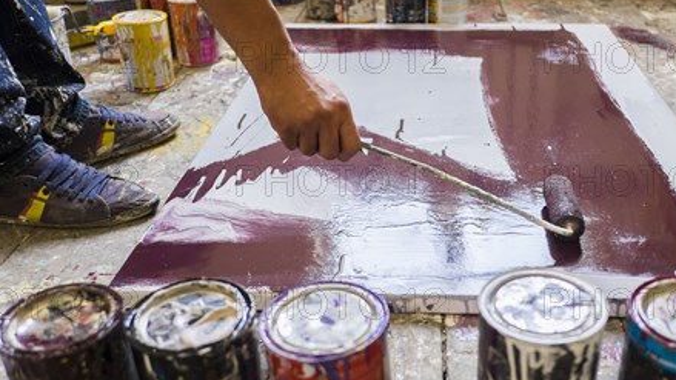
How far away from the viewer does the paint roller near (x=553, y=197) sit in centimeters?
Looks like 124cm.

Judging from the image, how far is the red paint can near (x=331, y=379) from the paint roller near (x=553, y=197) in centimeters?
42cm

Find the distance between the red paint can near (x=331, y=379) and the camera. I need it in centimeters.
91cm or so.

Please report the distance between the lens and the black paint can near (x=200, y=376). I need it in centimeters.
Looks like 92cm.

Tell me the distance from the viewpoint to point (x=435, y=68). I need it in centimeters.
Roughly 175cm from the viewpoint.

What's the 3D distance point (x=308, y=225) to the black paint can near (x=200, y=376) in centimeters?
Roughly 39cm.

